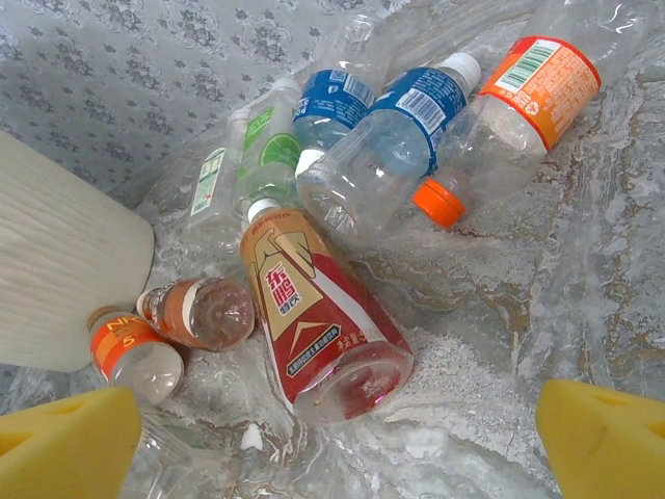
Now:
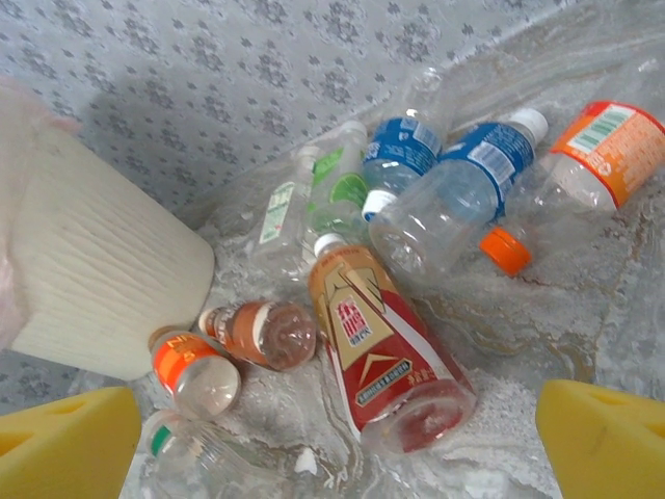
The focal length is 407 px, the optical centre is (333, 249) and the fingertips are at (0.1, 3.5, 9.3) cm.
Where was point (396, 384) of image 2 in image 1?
[326, 351]
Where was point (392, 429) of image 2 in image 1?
[325, 398]
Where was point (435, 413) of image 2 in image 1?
[373, 376]
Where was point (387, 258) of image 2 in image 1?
[320, 220]
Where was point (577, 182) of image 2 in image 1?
[505, 124]
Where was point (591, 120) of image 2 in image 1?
[518, 57]
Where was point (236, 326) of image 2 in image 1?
[167, 310]
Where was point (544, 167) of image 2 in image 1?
[474, 111]
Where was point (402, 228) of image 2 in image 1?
[329, 186]
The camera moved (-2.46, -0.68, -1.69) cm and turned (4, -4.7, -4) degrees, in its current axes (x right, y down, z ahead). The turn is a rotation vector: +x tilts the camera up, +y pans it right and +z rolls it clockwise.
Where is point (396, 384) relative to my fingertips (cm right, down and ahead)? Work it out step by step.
In image 1: (326, 351)
Lens distortion: small
Without the rotation = (326, 351) rotated by (-4, 4.7, 4) degrees = (351, 382)
Parallax in x = 351 - 396 = -45 px
Pixels from centre = 351 - 333 = 18 px
Depth = (focal length · move right - pixels from centre · move ahead) / parallax = (407 · (-2.46) - 18 · (-1.69)) / (-45) = (-1001.22 - (-30.42)) / (-45) = -970.8 / (-45) = 21.6 cm
Right of the camera = (x - centre x) · depth / focal length = (396 - 333) · 21.6 / 407 = 3.3 cm
Down from the camera = (y - centre y) · depth / focal length = (384 - 249) · 21.6 / 407 = 7.2 cm
Offset = (right, down, depth) - fingertips = (3.3, 7.2, 21.6) - (0.1, 3.5, 9.3) = (3.2, 3.7, 12.3) cm
Between the fingers? no
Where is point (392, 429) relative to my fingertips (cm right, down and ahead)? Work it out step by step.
In image 1: (325, 398)
Lens distortion: small
Without the rotation = (325, 398) rotated by (-4, 4.7, 4) degrees = (347, 431)
Parallax in x = 347 - 392 = -45 px
Pixels from centre = 347 - 333 = 14 px
Depth = (focal length · move right - pixels from centre · move ahead) / parallax = (407 · (-2.46) - 14 · (-1.69)) / (-45) = (-1001.22 - (-23.66)) / (-45) = -977.56 / (-45) = 21.7 cm
Right of the camera = (x - centre x) · depth / focal length = (392 - 333) · 21.7 / 407 = 3.1 cm
Down from the camera = (y - centre y) · depth / focal length = (429 - 249) · 21.7 / 407 = 9.6 cm
Offset = (right, down, depth) - fingertips = (3.1, 9.6, 21.7) - (0.1, 3.5, 9.3) = (3.0, 6.1, 12.4) cm
Between the fingers? no
